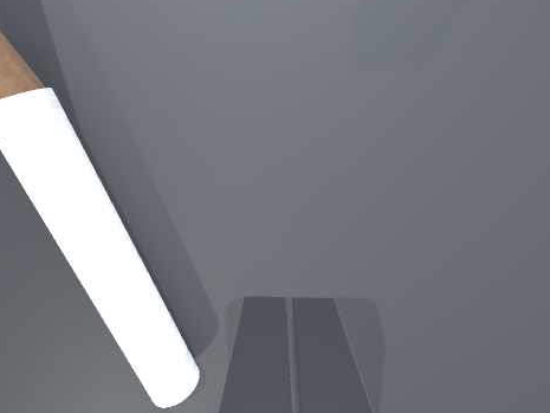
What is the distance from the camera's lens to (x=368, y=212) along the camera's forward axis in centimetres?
11.5

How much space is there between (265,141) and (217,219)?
31mm

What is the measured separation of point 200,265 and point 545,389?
14.6 centimetres

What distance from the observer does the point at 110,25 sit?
93 mm

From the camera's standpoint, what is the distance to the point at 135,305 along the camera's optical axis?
0.109 m

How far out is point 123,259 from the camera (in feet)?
0.346

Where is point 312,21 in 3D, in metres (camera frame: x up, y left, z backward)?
(0.050, -0.010, -0.093)

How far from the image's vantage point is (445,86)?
10.0 centimetres

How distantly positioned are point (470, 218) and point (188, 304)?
0.101m

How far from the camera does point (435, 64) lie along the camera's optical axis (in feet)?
0.321

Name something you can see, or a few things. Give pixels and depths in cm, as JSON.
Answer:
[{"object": "marker", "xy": [71, 200], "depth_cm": 9.4}]

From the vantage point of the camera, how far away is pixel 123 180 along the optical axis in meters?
0.110

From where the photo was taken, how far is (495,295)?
12.8 cm

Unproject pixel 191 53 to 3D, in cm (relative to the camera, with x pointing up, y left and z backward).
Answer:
(4.3, 2.4, -9.6)
